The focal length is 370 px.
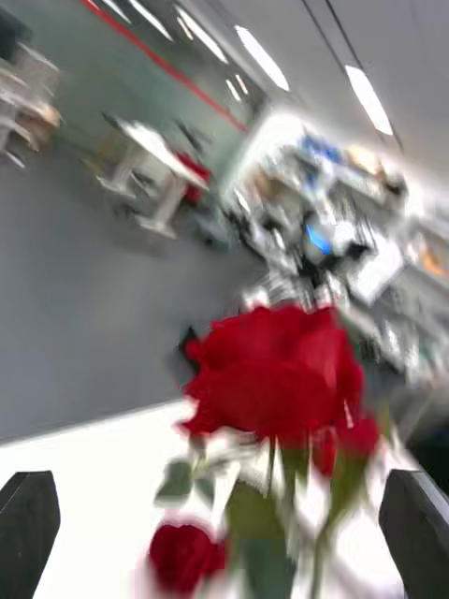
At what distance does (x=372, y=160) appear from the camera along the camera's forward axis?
5.16 meters

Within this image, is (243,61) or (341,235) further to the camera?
(243,61)

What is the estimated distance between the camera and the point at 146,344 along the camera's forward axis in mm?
2356

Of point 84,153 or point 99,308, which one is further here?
point 84,153

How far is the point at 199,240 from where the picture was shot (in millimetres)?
5412

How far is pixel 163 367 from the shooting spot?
2.25 m

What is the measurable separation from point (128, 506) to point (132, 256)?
3132mm

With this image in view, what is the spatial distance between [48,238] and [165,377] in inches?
60.36

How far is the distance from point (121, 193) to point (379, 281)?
3.28 metres

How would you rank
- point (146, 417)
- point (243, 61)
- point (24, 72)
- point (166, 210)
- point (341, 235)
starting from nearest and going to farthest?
point (146, 417) < point (341, 235) < point (24, 72) < point (166, 210) < point (243, 61)

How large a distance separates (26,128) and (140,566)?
12.466 feet

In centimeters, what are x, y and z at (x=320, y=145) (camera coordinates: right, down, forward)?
(145.9, -230.5, 544.8)

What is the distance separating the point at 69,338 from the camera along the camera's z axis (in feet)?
6.58

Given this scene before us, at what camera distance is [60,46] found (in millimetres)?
4122

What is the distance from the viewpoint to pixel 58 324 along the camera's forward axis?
80.67 inches

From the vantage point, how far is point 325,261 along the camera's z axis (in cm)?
211.6

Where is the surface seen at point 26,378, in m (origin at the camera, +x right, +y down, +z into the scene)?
(-0.872, 0.351, 1.622)
